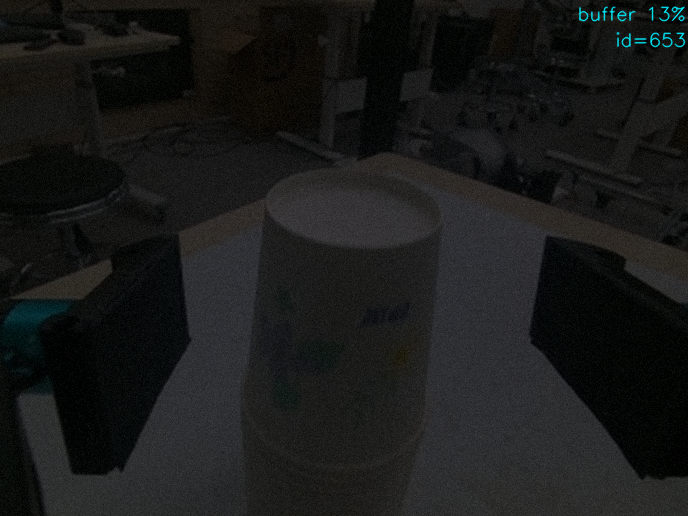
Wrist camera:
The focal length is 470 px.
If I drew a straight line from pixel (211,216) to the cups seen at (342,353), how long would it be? about 176 cm
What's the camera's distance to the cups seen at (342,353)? about 13 cm
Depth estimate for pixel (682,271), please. about 52 cm
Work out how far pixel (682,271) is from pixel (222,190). about 177 cm
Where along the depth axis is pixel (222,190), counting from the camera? about 201 cm
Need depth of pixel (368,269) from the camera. about 12 cm
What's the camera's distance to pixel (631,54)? about 495 cm
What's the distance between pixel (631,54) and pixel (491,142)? about 408 cm
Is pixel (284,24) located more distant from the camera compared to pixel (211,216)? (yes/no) yes
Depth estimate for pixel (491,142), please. about 202 cm
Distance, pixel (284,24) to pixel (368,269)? about 255 cm
